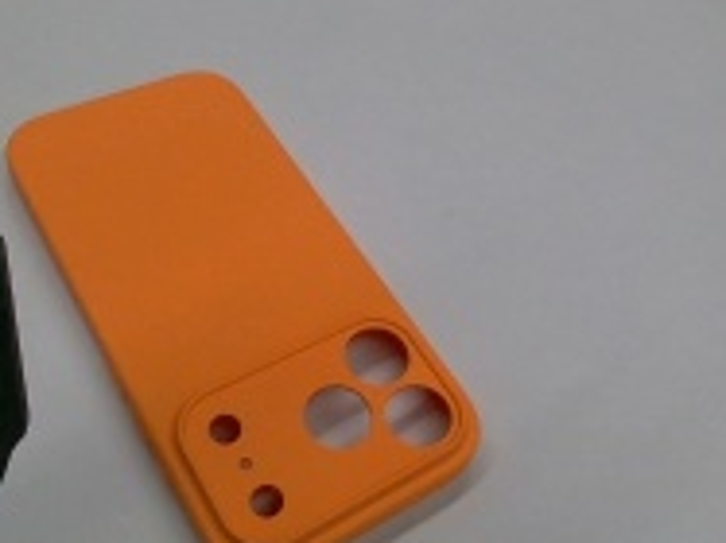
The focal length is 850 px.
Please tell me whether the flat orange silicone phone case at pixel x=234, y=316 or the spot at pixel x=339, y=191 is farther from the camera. the spot at pixel x=339, y=191
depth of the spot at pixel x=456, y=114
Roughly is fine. 30 cm
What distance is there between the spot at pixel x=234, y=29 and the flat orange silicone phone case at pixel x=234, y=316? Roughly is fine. 13 cm
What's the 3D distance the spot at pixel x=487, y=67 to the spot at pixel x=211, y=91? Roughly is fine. 11 cm
